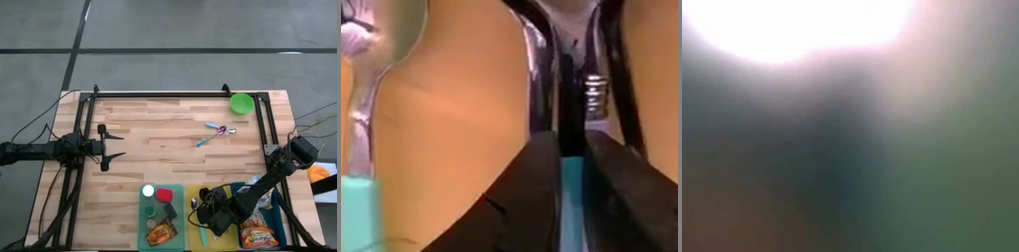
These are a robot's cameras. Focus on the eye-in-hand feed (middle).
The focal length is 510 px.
[request] Along the viewing direction, how far away is the spot at pixel (443, 190)? (in centimeters) Leave out the unit.
[reply] 14.5
[request] From the camera's point of view, which is nearer: the spot at pixel (559, 188) or the spot at pixel (369, 67)?
[reply] spot at pixel (559, 188)
[request] Tell me by how much the spot at pixel (421, 13) is farther from the camera than the spot at pixel (548, 144). (in centimeters) Leave out the unit.
[reply] 2.5
[request] Distance of the spot at pixel (534, 121) from the lens? (in centimeters) Leave out the unit.
[reply] 12.3
[request] What's the 3D distance the spot at pixel (534, 121) to the spot at pixel (548, 144)? (in centimeters) Leave out the unit.
[reply] 2.6
[request] how far between the spot at pixel (443, 190) and the spot at pixel (421, 13)
(in centimeters) Leave out the unit.
[reply] 5.0
[request] camera to the spot at pixel (384, 205) distance pls
(in centimeters) Leave out the unit.
[reply] 15.1
